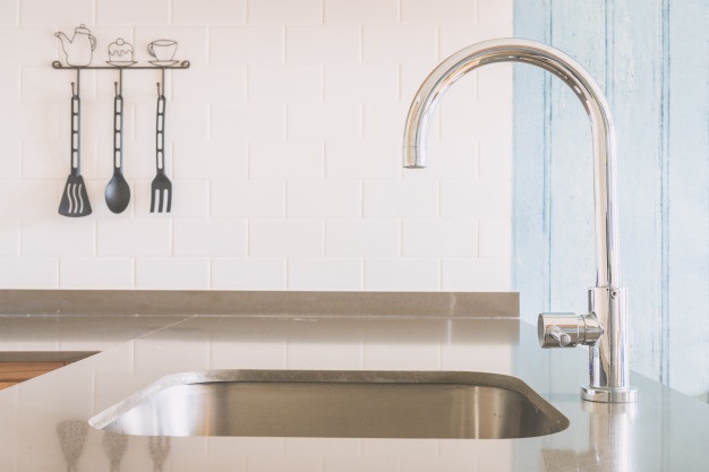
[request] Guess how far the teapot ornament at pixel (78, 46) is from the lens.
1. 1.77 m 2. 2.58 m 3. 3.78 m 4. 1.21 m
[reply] 2.
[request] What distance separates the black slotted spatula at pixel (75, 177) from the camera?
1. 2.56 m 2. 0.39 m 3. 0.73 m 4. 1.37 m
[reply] 1.
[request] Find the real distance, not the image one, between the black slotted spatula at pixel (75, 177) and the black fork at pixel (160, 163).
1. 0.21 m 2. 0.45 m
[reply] 1.
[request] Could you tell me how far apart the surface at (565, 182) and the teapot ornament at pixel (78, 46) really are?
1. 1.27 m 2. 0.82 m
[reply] 1.
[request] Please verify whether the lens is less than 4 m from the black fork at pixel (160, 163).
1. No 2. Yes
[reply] 2.
